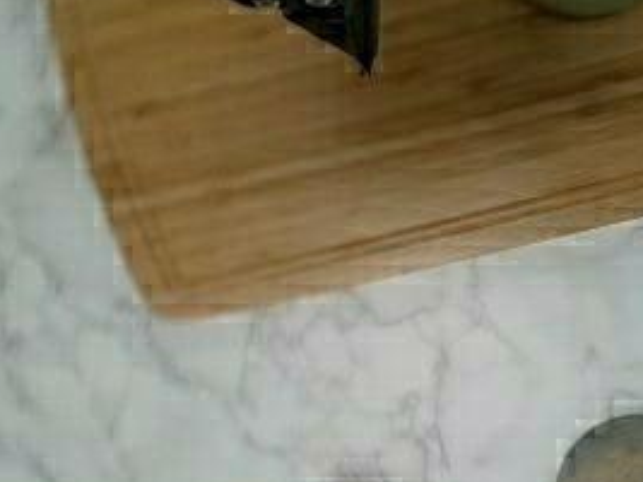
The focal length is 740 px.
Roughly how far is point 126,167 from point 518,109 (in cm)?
22.5

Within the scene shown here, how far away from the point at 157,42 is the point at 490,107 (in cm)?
19.3

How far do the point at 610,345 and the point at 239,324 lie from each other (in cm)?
21.4

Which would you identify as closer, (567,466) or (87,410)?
(567,466)

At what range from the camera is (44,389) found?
45.8 cm

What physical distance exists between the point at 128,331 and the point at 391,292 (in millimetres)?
155

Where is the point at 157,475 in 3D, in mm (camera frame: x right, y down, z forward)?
(-94, 136, 450)

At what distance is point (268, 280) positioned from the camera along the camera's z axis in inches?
16.71

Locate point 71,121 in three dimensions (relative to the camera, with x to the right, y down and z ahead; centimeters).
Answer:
(-14.6, -7.0, 45.5)

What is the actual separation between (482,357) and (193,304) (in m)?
0.167

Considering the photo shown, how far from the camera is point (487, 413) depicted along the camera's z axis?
423mm

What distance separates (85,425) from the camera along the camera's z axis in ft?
1.493

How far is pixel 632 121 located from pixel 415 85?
12.4cm

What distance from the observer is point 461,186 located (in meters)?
0.414

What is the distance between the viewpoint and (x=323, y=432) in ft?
1.433

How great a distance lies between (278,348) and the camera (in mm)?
440

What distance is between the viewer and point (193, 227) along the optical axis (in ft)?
1.414

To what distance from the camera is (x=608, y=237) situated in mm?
412

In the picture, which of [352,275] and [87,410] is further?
[87,410]

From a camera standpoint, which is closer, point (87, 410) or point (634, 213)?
point (634, 213)

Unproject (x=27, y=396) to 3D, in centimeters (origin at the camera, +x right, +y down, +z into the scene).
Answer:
(-17.0, 9.0, 46.0)
